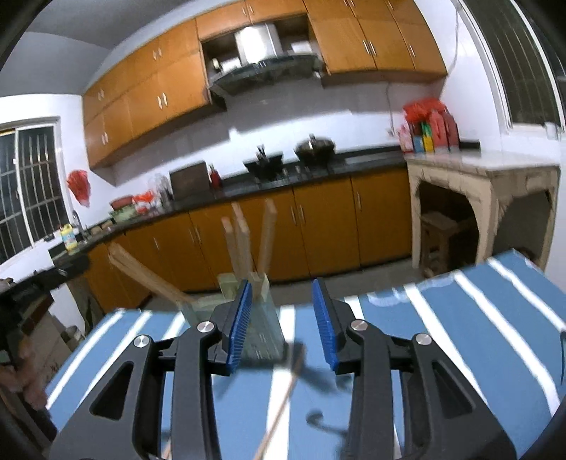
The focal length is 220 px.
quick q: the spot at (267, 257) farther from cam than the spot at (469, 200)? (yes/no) yes
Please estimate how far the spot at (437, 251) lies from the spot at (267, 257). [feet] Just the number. 4.2
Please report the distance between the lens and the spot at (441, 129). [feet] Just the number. 4.2
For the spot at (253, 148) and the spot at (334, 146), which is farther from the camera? spot at (253, 148)
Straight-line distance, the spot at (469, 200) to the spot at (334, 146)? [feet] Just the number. 3.4
